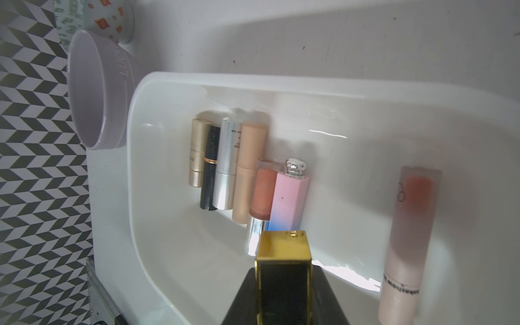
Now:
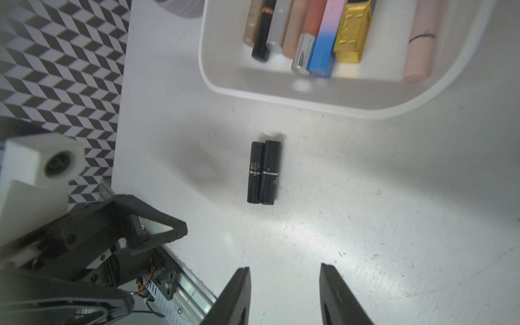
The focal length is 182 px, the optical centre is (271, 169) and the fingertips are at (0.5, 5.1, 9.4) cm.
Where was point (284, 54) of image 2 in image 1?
[234, 219]
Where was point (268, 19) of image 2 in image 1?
[211, 173]
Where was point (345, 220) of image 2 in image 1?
out of view
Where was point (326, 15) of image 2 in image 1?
[275, 202]
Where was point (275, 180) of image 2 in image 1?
out of view
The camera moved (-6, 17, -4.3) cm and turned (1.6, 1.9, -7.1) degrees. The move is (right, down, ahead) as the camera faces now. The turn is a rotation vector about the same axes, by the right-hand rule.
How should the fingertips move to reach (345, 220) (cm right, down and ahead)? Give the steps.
Same point in image 1: out of view, so can't triangulate
Depth by eye ≈ 19.6 cm
Right of the camera ≈ 8.0 cm
Down from the camera ≈ 5.1 cm
Offset = (right, down, depth) - fingertips = (8.0, 5.1, 19.6) - (0.5, 5.1, 9.4) = (7.5, 0.0, 10.2) cm
Between the fingers? no
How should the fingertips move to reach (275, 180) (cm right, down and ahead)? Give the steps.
Same point in image 1: out of view, so can't triangulate
Depth by eye ≈ 23.0 cm
Right of the camera = (x - centre x) × depth / focal length = (275 - 271) × 23.0 / 182 = 0.5 cm
Down from the camera = (y - centre y) × depth / focal length = (180 - 169) × 23.0 / 182 = 1.4 cm
Offset = (right, down, depth) - fingertips = (0.5, 1.4, 23.0) - (0.5, 5.1, 9.4) = (0.0, -3.7, 13.6) cm
Between the fingers? no
